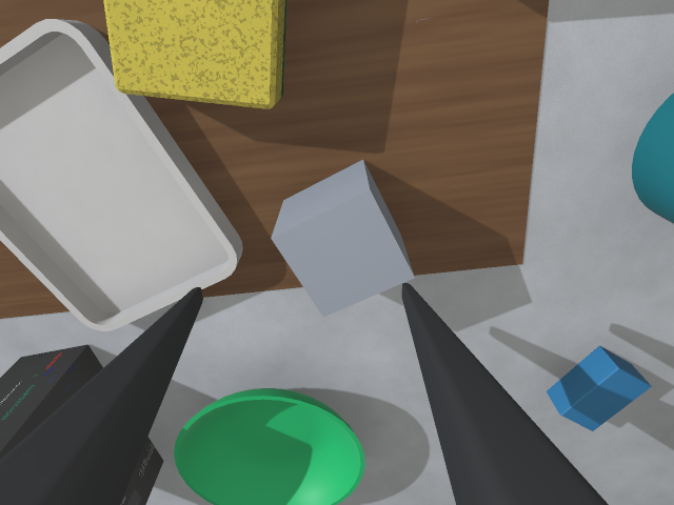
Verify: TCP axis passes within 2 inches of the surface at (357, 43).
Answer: no
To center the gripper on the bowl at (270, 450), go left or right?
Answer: left
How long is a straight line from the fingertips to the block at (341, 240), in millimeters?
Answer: 38
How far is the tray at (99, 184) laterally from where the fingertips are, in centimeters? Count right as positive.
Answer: -10.6
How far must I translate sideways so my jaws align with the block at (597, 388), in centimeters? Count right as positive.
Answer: 17.3
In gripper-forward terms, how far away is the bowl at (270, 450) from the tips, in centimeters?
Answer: 8.1
